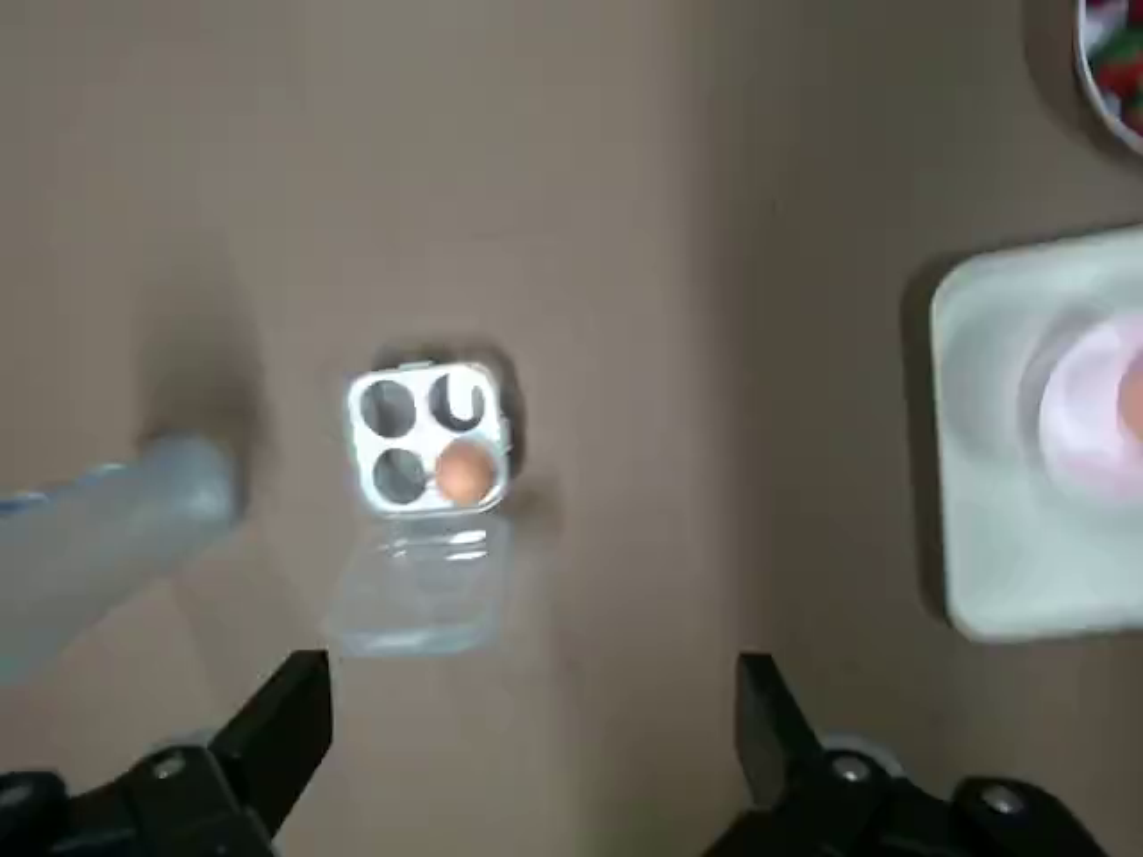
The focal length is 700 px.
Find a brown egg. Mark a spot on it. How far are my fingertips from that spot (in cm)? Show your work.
Where the fingertips would meet: at (537, 663), depth ~ 15.6 cm
Brown egg: at (467, 468), depth ~ 44.6 cm
Ahead = object depth - fingertip depth = 44.6 - 15.6 = 29.0 cm
Right of the fingertips ~ -6.1 cm
Down from the fingertips ~ -3.1 cm
Distance = sqrt(ahead**2 + right**2 + down**2) = sqrt(29.0**2 + (-6.1)**2 + (-3.1)**2) = 29.8 cm
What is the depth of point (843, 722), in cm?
52.1
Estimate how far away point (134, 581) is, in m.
0.412
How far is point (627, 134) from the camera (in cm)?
44.2
